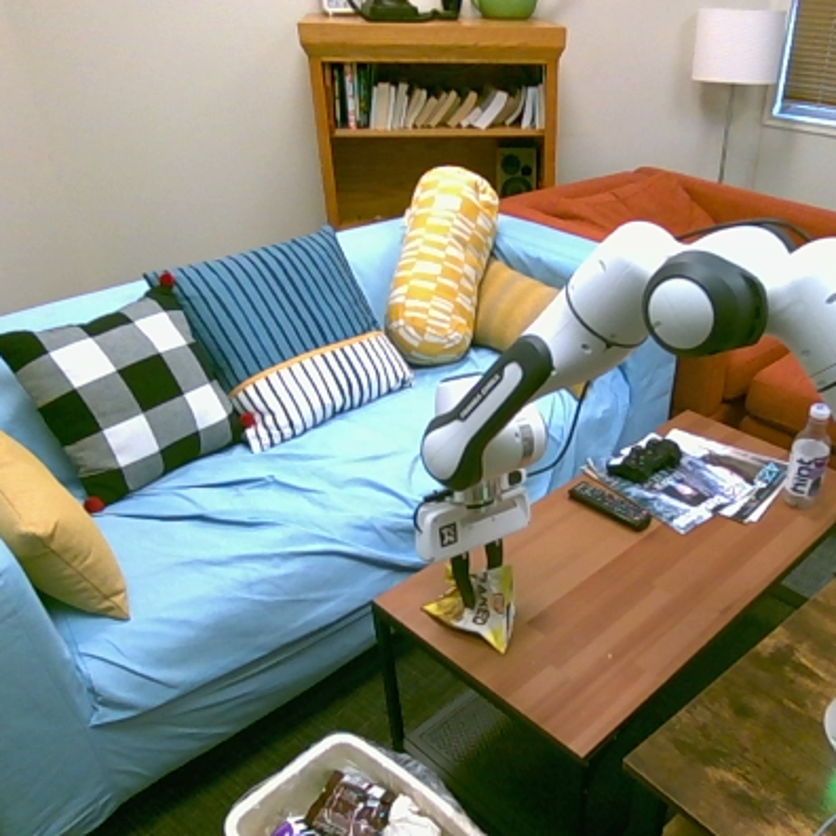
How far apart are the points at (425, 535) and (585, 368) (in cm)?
36.3
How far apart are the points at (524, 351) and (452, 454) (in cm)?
17.0
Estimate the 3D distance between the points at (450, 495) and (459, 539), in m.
0.066
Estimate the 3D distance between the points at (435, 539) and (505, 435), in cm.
19.9
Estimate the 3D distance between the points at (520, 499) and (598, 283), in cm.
45.0
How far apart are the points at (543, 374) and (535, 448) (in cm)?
18.5
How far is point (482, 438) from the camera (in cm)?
102.0
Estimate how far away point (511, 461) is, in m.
1.102
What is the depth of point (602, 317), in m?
0.920
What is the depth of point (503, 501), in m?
1.266
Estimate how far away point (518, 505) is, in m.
1.285
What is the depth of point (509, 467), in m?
1.108
